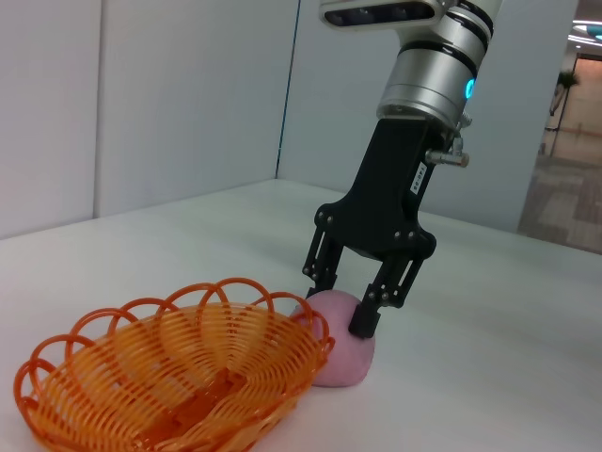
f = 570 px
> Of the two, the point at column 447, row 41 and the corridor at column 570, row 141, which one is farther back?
corridor at column 570, row 141
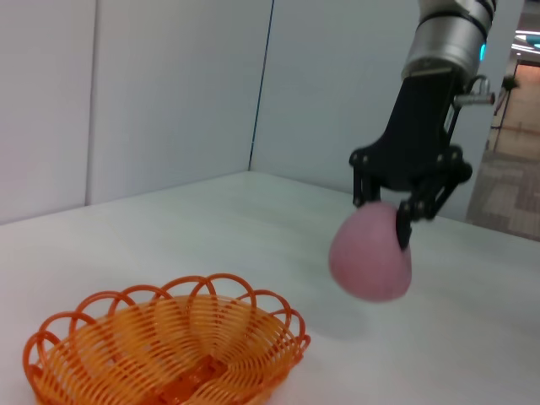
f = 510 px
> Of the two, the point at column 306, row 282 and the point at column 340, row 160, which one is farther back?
point at column 340, row 160
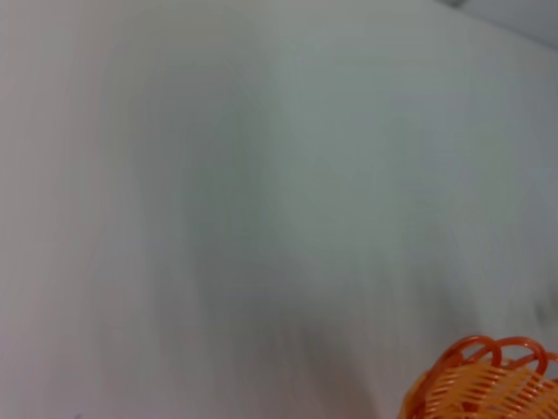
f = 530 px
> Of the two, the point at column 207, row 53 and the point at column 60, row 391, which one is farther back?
point at column 207, row 53
